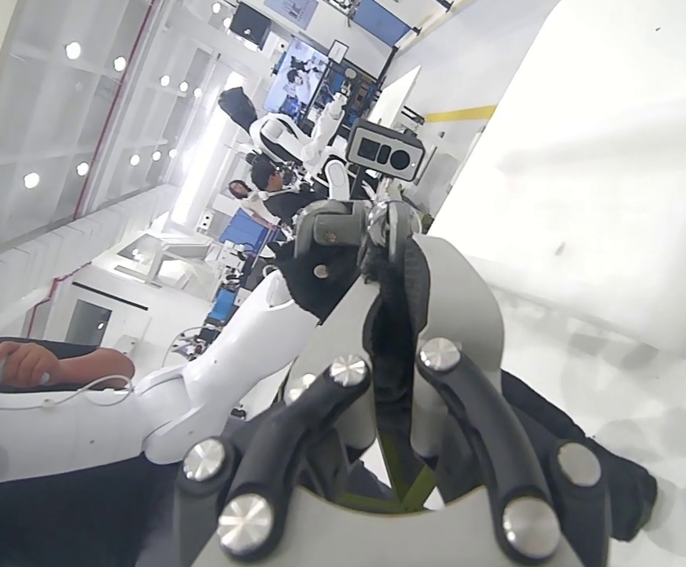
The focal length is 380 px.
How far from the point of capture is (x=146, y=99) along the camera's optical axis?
17.624ft

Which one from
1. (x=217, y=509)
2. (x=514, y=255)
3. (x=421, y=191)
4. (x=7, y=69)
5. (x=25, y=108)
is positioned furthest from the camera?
(x=25, y=108)

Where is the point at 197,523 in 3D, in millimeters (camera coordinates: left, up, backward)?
(25, -41, -68)

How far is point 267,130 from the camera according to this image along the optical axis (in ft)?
6.861

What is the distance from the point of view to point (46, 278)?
15.924ft

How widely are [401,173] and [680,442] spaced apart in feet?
0.897

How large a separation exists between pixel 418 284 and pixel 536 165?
1.145 ft

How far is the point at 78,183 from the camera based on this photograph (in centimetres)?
513.4

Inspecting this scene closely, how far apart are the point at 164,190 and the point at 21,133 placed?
1.937 meters

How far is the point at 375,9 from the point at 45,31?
3.575m

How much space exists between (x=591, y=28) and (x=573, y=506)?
0.548 meters

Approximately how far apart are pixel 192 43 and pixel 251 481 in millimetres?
6602

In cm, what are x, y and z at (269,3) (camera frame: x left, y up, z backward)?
(84.7, 317.9, -421.4)

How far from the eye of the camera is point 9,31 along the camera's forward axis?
2972 millimetres

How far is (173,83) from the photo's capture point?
5.411 meters

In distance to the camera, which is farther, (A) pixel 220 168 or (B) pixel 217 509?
(A) pixel 220 168

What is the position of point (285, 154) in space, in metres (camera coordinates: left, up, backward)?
(0.330, 0.753, -2.234)

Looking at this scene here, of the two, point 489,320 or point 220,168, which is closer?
point 489,320

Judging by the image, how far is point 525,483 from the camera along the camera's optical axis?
0.196ft

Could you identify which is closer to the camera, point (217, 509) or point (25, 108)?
point (217, 509)

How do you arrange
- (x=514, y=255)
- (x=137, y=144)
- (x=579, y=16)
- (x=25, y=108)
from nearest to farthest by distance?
(x=514, y=255)
(x=579, y=16)
(x=25, y=108)
(x=137, y=144)

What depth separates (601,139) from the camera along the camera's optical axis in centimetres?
29.2

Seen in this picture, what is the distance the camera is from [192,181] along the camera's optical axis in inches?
226.62
